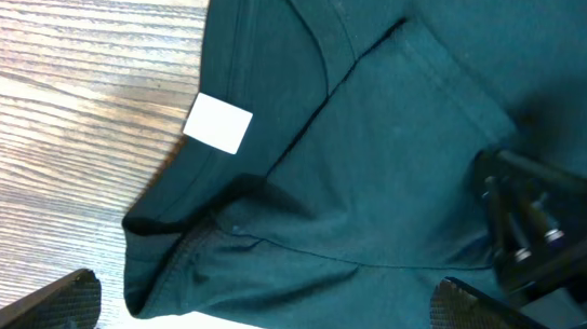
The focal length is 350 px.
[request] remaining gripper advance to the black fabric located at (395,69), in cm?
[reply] 15.2 cm.
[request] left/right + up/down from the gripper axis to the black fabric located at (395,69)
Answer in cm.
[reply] 7.9 cm right, then 3.0 cm up.
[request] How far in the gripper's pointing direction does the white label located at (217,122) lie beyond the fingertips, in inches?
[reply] 5.3 in.
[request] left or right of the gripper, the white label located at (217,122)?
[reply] Left.
